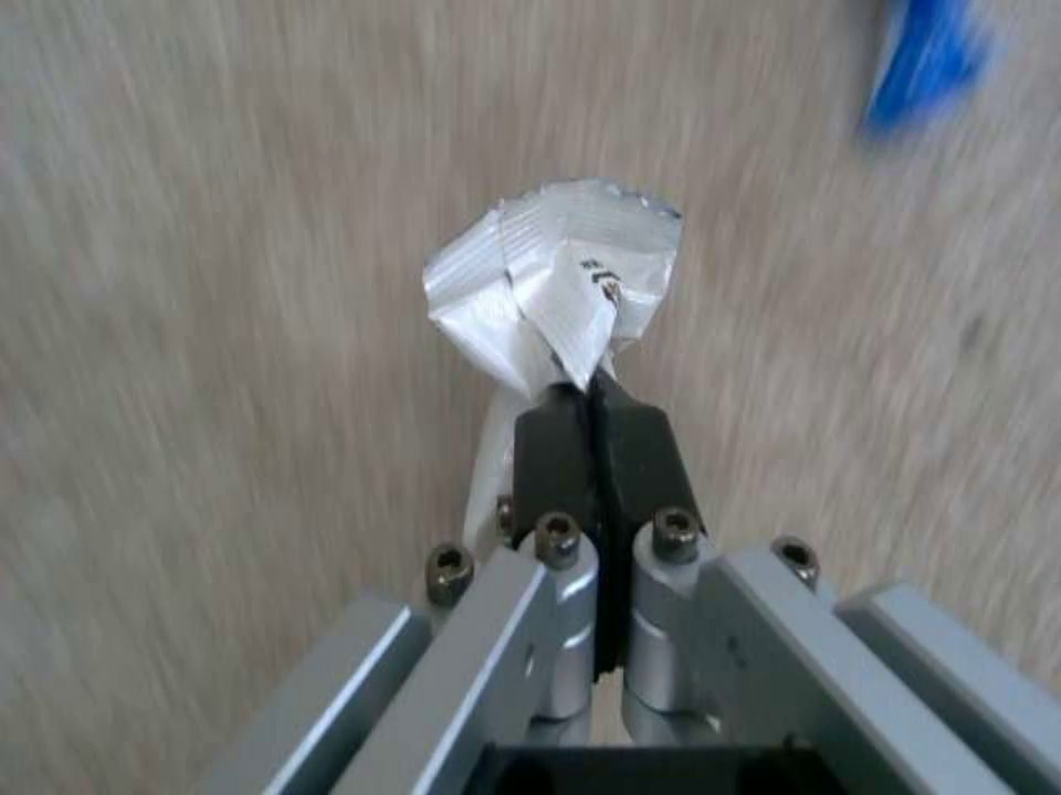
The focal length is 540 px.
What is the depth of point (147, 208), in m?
0.160
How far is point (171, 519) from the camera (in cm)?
14.6
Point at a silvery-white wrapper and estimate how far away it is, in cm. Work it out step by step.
Pixel: (557, 277)
Opposite edges: (424, 277), (584, 389)
Span in pixels = sqrt((584 - 424)**2 + (389 - 277)**2) = 195 px
Real span ~ 4.5 cm
Depth = focal length * real span / span in pixels = 540 * 4.5 / 195 = 12.5 cm
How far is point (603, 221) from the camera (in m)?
0.135
